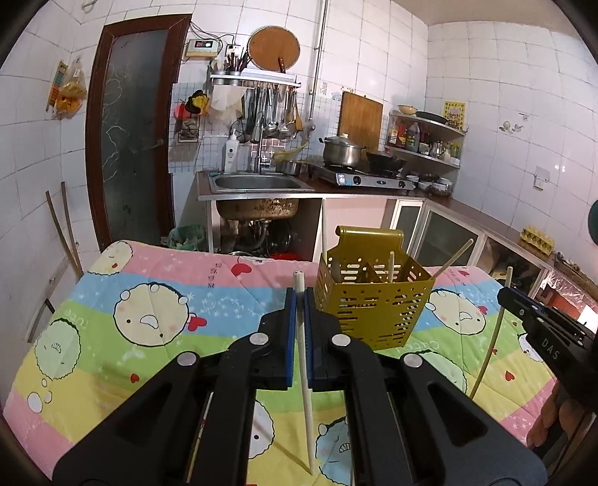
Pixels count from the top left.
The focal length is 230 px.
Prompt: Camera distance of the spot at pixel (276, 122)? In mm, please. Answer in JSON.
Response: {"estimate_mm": 1361}

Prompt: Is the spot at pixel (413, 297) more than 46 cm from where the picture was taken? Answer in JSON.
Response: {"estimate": false}

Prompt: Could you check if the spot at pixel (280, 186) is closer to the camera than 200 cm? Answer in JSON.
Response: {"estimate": true}

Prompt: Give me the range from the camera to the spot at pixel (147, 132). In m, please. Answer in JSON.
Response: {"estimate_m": 1.106}

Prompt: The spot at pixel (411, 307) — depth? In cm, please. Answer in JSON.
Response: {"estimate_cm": 28.3}

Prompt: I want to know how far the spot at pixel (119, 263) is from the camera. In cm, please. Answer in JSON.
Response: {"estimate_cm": 38.3}

